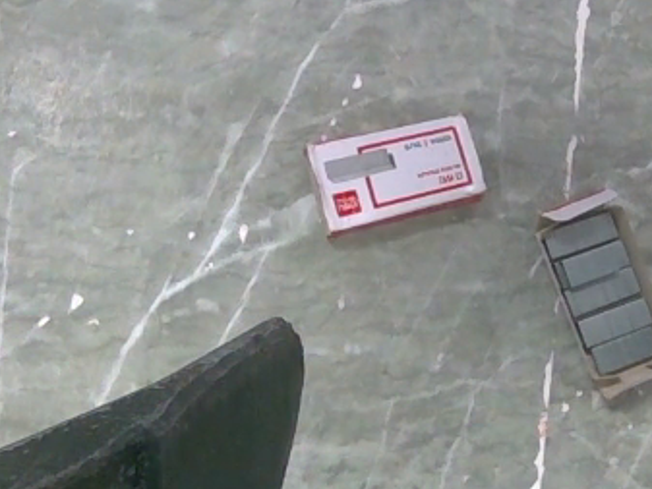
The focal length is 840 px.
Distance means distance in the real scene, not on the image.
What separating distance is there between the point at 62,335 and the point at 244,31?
145mm

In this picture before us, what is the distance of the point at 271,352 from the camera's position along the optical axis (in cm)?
13.6

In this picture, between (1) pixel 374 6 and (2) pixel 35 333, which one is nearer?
(2) pixel 35 333

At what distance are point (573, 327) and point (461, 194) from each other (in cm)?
7.7

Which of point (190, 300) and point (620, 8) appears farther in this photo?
point (620, 8)

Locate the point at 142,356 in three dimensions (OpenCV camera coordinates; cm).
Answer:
(-6.9, 4.4, 34.8)

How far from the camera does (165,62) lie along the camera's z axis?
14.64 inches

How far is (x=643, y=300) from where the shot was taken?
35.5 cm

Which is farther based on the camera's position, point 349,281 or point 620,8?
point 620,8

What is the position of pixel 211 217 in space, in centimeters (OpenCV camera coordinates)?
(-4.4, -1.1, 36.0)

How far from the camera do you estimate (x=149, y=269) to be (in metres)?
0.355

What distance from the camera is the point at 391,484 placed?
13.44 inches

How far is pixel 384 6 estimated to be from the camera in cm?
38.2

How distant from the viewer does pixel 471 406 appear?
34.9 cm

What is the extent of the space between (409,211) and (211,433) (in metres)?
0.244

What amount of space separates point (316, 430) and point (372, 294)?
0.195 ft

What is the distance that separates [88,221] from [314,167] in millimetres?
90

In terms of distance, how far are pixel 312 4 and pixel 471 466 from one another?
8.37 inches

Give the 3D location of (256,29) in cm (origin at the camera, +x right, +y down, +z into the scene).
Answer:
(-2.8, -9.3, 37.7)

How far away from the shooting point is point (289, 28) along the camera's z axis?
378 millimetres

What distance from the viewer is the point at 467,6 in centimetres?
38.4
